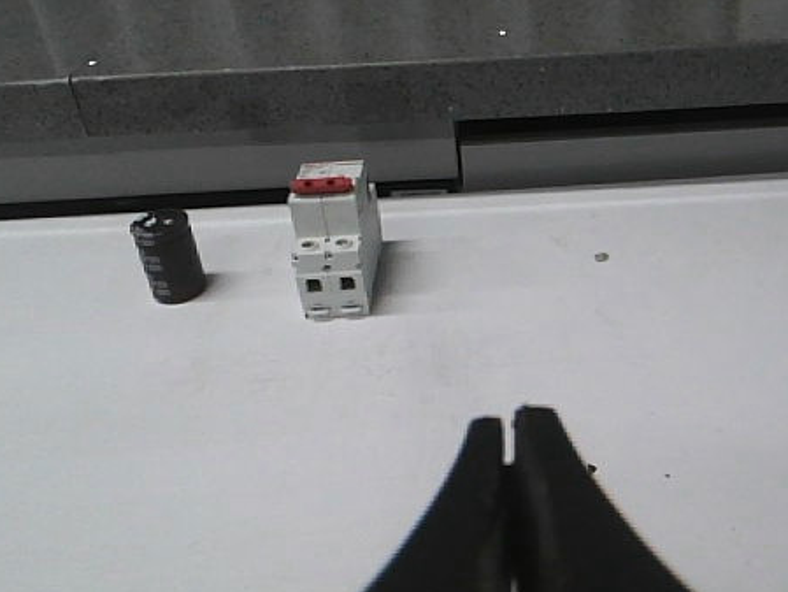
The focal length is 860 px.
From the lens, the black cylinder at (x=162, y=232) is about 46.4cm away.
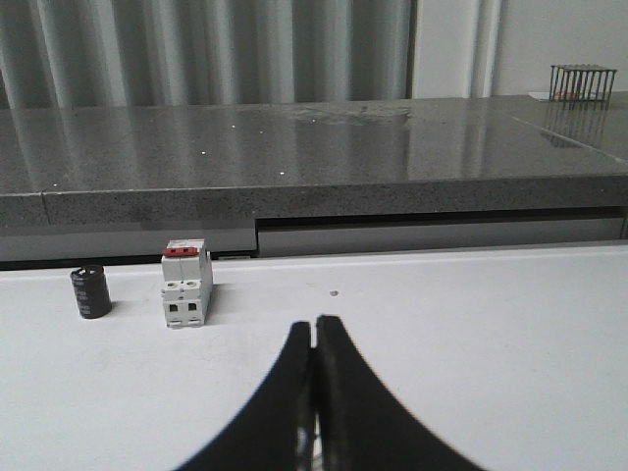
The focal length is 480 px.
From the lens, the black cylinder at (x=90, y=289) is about 46.6cm away.
